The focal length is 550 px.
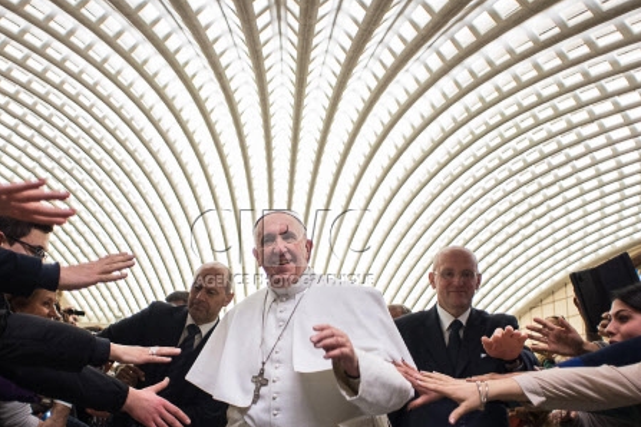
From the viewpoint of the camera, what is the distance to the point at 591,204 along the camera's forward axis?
38260 mm

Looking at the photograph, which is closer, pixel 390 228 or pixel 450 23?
pixel 450 23

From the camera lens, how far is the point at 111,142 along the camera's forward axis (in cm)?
3587

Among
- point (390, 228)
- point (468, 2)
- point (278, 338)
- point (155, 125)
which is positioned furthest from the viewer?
point (390, 228)

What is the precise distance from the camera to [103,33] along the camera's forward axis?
2562 centimetres

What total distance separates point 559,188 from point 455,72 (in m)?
14.6

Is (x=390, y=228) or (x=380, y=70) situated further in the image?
(x=390, y=228)

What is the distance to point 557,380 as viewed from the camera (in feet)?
7.91

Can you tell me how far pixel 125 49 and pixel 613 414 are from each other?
2806cm

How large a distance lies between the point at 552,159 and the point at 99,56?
1027 inches

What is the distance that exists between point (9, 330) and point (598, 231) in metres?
44.0

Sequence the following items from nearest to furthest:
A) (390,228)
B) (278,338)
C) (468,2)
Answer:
(278,338) < (468,2) < (390,228)

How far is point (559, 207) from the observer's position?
38.4 metres

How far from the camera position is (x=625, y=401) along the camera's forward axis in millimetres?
2396

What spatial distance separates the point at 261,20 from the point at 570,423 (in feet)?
79.2

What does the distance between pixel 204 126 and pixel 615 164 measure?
24.6 meters

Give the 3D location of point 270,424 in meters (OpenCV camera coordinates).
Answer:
(-0.27, 1.14, 2.90)

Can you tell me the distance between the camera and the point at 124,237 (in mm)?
44176

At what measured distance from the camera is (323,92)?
30.5 meters

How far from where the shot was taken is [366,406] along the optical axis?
2.62 meters

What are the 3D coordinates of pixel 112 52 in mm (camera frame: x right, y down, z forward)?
(-10626, -8199, 28164)

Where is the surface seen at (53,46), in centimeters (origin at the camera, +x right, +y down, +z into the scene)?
(-1358, -847, 2790)
